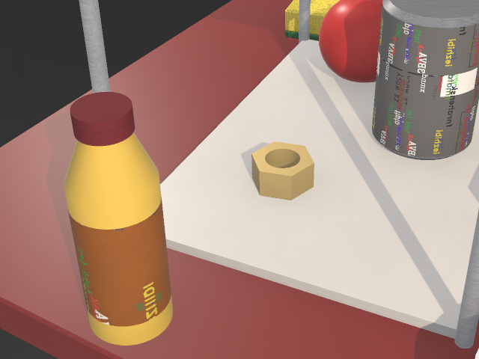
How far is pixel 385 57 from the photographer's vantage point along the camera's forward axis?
1.811ft

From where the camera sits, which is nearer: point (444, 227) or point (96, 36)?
point (96, 36)

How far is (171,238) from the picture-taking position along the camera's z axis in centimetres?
51.1

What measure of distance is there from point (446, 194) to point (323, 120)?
0.409 feet

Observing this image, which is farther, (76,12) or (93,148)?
(76,12)

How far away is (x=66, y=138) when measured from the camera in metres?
0.627

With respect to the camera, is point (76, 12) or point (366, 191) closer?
point (366, 191)

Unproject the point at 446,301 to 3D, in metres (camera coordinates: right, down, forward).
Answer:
(0.119, 0.070, 0.459)

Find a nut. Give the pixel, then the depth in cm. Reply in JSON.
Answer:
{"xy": [282, 178], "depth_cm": 53.3}

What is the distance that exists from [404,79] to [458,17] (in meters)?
0.055

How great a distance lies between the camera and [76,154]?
1.288 ft

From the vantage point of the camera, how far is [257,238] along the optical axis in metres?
0.510

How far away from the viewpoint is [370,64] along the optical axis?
63.6 centimetres

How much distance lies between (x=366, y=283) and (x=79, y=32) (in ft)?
8.553

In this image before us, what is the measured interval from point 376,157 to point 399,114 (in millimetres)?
39

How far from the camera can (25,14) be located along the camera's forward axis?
10.068ft

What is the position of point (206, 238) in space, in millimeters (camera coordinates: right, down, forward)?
(-21, 38, 510)

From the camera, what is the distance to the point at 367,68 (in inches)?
25.16
